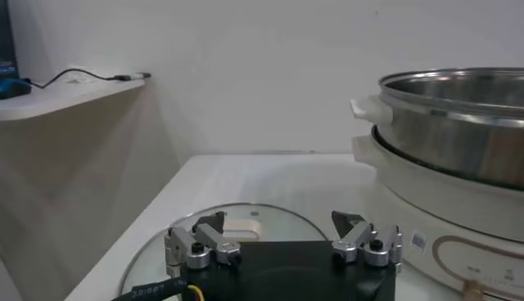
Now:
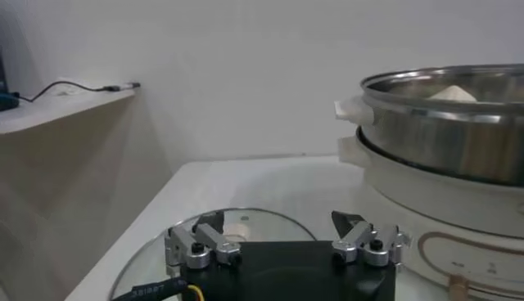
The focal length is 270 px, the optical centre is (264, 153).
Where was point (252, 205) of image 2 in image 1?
[262, 201]
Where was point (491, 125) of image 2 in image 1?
[515, 129]
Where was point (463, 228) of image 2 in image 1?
[481, 233]
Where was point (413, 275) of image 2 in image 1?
[427, 279]
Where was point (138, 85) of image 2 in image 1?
[149, 75]
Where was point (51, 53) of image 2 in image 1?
[62, 41]
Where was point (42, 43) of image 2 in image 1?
[54, 31]
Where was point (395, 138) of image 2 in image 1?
[414, 139]
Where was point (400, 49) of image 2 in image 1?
[416, 48]
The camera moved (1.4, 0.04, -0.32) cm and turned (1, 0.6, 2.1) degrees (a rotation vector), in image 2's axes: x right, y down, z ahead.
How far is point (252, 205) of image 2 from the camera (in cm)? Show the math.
In image 1: (262, 201)
Lens distortion: small
Without the rotation = (262, 201) rotated by (-1, -0.6, -2.1) degrees = (261, 206)
Parallax in x = 261 − 252 = 9 px, too small to triangulate
Estimated depth ≈ 50.9 cm
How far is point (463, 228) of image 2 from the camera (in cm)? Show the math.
In image 1: (481, 233)
Lens distortion: small
Without the rotation = (481, 233) rotated by (-1, -0.6, -2.1) degrees = (480, 230)
Parallax in x = 480 − 463 = 17 px
Pixels from centre = 480 − 264 = 216 px
Depth = (focal length × move right − pixels from centre × move ahead) ÷ parallax = (270 × 1.4 − 216 × (-0.32)) ÷ 17 = (378 − (-69.12)) ÷ 17 = 447.12 ÷ 17 = 26.3 cm
